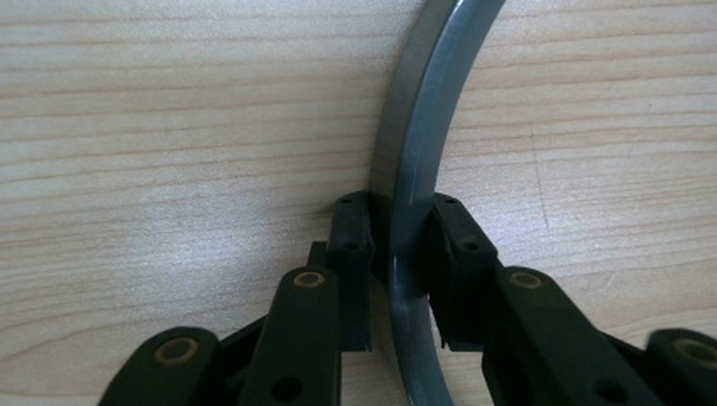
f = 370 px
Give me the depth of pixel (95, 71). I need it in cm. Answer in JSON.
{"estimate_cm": 9.3}
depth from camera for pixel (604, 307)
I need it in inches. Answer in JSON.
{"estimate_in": 5.2}
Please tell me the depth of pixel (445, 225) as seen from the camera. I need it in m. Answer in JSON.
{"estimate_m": 0.081}
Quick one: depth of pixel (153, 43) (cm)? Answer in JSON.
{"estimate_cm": 9.4}
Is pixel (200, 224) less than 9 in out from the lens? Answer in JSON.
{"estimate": true}
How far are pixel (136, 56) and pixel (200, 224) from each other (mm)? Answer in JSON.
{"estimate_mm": 47}
